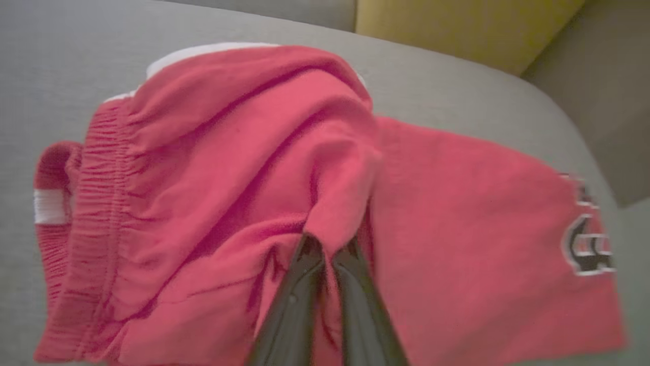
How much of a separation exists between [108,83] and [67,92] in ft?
0.10

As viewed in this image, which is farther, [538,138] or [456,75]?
[456,75]

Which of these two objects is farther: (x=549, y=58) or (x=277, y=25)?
(x=549, y=58)

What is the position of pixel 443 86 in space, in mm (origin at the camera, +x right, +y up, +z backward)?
(143, 142, -301)

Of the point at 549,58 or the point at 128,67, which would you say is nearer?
the point at 128,67

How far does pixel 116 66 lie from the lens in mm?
210

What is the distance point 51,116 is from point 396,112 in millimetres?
285

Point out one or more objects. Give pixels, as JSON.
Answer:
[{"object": "garment", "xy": [214, 178]}]

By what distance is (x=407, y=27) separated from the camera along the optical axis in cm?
37.4

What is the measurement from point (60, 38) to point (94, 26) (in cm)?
3.5

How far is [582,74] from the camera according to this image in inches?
13.48

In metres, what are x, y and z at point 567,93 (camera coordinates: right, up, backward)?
(0.367, 0.166, -0.360)

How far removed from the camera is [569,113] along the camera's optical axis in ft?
1.17

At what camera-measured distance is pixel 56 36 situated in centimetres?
22.1

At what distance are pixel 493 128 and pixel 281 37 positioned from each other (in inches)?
10.30

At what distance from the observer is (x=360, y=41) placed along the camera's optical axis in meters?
0.32

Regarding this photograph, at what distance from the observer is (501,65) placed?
404mm

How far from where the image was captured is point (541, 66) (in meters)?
0.40
